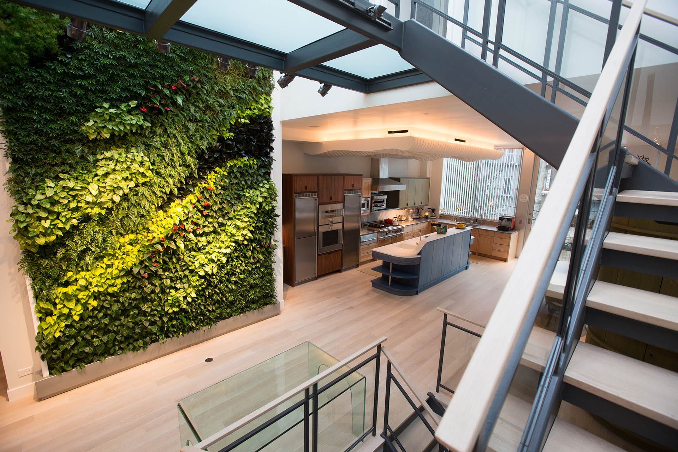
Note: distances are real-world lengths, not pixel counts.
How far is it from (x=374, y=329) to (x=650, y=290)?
336 centimetres

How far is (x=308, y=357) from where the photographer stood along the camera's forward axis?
3277mm

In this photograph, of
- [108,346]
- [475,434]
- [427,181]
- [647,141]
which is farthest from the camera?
[427,181]

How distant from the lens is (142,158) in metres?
3.45

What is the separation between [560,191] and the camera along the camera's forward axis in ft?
2.19

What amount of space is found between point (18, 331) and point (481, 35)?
4.80 meters

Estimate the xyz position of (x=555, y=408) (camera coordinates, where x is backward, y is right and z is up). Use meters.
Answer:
(-1.11, 0.73, -0.62)

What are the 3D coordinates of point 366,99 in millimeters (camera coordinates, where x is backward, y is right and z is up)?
(-3684, 309, 1423)

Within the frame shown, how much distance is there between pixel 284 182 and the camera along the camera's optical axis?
617 centimetres

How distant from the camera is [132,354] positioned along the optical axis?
3781 mm

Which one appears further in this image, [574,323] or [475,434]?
[574,323]

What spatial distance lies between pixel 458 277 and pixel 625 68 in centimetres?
655

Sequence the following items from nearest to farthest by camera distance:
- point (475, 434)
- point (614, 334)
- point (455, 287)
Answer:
point (475, 434) → point (614, 334) → point (455, 287)

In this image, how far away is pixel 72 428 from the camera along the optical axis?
9.74ft

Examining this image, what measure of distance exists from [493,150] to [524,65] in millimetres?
5037

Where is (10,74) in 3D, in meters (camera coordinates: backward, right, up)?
(-2.73, -2.75, 1.27)

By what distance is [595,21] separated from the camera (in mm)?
2395

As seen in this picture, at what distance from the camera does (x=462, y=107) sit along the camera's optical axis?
3389 mm

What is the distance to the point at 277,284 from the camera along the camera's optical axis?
5.19m

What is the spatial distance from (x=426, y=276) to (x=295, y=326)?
2959mm

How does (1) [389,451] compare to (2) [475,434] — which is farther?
(1) [389,451]

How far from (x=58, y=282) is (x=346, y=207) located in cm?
495

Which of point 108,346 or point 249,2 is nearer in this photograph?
point 249,2
